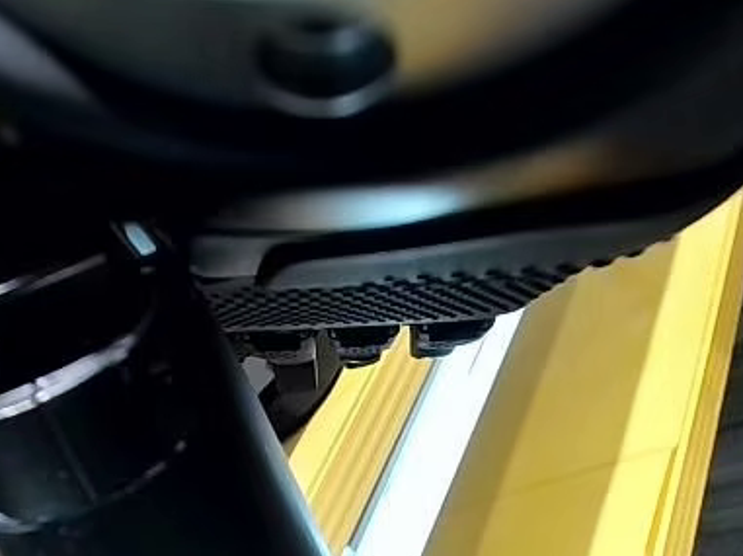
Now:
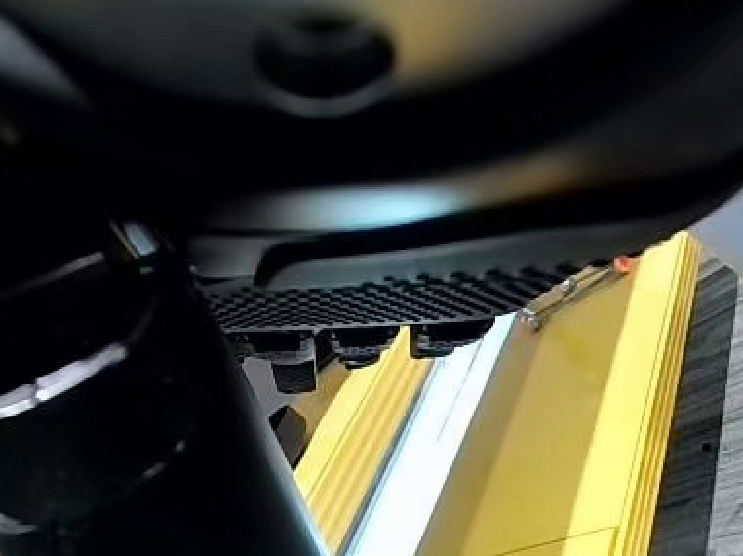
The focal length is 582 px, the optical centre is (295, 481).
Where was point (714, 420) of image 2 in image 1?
out of view
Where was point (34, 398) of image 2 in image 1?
on the gripper
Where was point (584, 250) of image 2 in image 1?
on the gripper
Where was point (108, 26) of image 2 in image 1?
on the gripper
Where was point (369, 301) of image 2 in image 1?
on the gripper
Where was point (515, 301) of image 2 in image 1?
on the gripper
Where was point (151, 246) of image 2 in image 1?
on the gripper
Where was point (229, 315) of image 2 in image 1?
on the gripper
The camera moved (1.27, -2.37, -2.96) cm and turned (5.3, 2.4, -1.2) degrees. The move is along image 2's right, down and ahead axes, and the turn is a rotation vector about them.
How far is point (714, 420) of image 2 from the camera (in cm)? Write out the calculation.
Same point in image 1: out of view, so can't triangulate
Depth: about 103.7 cm
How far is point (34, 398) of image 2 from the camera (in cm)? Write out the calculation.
Same point in image 1: it moves with the camera, so can't triangulate
Depth: about 5.4 cm
